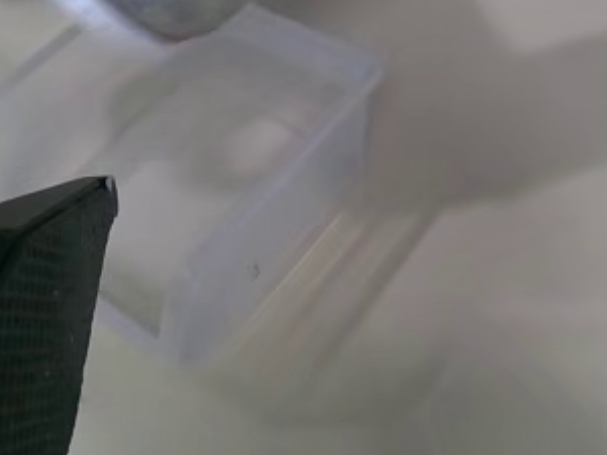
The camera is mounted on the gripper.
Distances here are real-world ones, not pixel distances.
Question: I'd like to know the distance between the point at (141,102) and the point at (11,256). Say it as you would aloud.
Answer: twenty-four centimetres

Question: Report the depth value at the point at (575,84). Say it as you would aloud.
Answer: twenty-nine centimetres

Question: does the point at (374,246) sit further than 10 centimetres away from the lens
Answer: yes

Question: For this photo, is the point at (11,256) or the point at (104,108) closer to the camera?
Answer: the point at (11,256)

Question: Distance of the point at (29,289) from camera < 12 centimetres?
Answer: yes

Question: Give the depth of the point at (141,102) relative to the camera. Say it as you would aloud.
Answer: thirty-one centimetres

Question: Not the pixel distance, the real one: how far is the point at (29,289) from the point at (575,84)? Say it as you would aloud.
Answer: twenty-six centimetres

